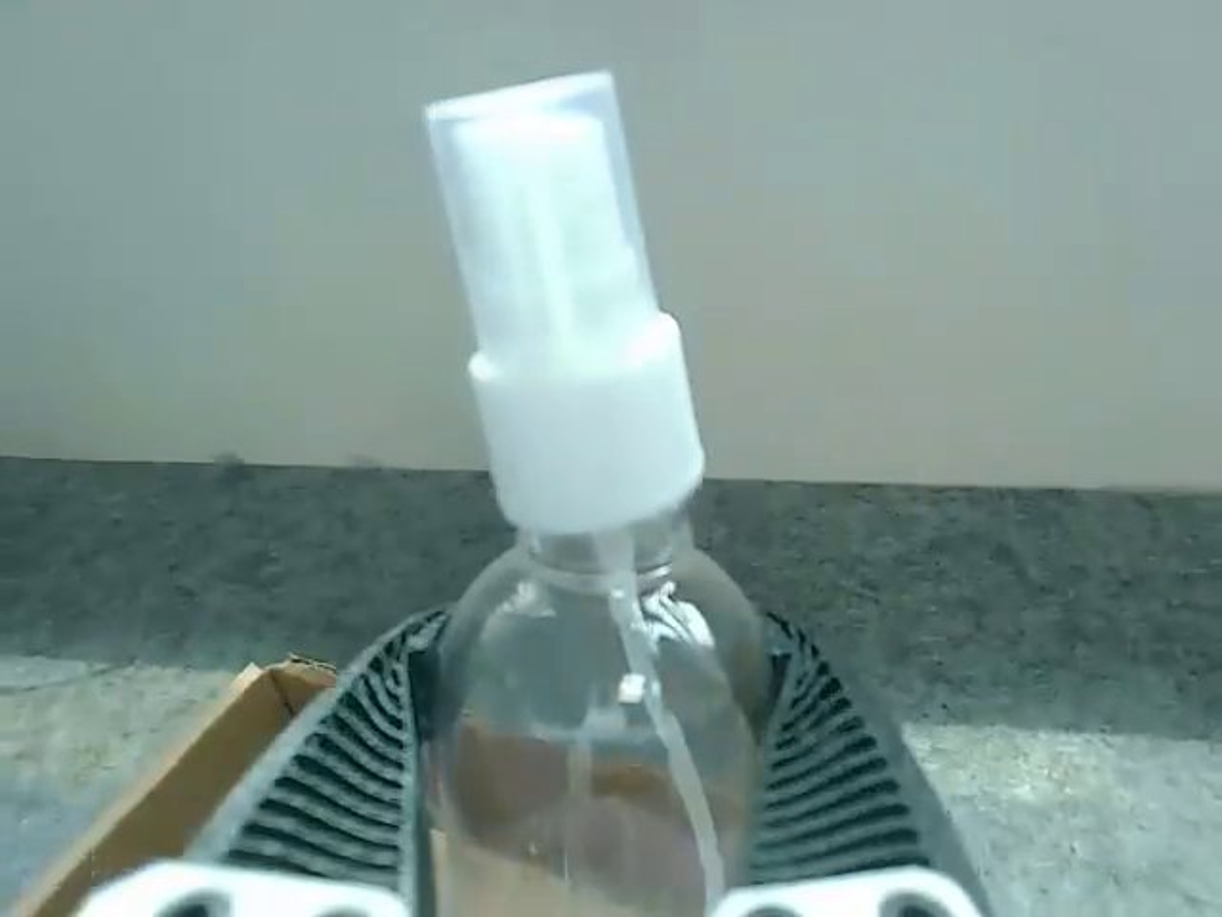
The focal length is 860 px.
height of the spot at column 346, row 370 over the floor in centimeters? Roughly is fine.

about 5 cm

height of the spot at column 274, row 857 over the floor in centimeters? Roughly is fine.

about 14 cm

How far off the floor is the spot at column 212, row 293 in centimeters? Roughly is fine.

about 8 cm

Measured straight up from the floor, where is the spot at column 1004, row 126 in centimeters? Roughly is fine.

about 13 cm

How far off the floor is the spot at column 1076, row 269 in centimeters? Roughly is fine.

about 8 cm

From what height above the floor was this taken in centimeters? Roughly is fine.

about 21 cm

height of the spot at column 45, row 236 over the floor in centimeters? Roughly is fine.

about 10 cm

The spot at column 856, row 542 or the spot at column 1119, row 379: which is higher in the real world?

the spot at column 1119, row 379

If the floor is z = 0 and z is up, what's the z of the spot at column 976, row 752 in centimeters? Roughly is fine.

about 0 cm

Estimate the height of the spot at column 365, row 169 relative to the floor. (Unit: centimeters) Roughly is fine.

about 12 cm

